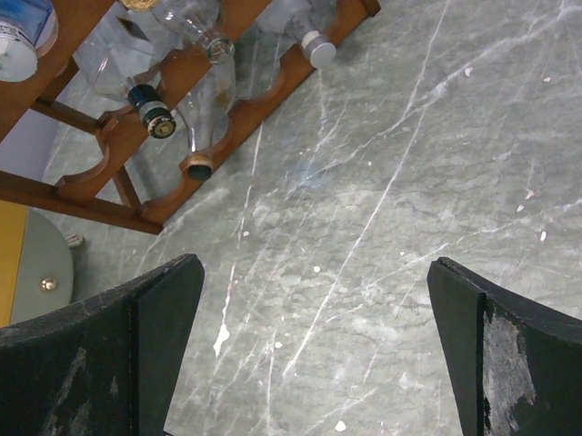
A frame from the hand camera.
How far is the surface at [31, 347] from me, looking through this camera?
(a) 18.9 centimeters
(b) 11.5 centimeters
(c) 30.9 centimeters
(d) 7.0 centimeters
d
I want to know how far the surface at [264, 315] is from the camera.
(a) 98.5 centimeters
(b) 46.1 centimeters
(c) 210.4 centimeters
b
Compared with the surface at [438, 20], is the surface at [110, 228] closer to the camera?
(a) Yes
(b) No
b
Give me the depth of the surface at [393, 326].
(a) 37.9 centimeters
(b) 11.1 centimeters
(c) 6.0 centimeters
(d) 20.5 centimeters
a
Where along the depth axis is the surface at [488, 258], counting from the camera?
(a) 34.6 centimeters
(b) 8.4 centimeters
(c) 17.0 centimeters
(d) 70.5 centimeters
a
Estimate how far the surface at [393, 326] lies from the surface at [110, 228] in the physical scene.
(a) 22.5 centimeters
(b) 47.6 centimeters
b
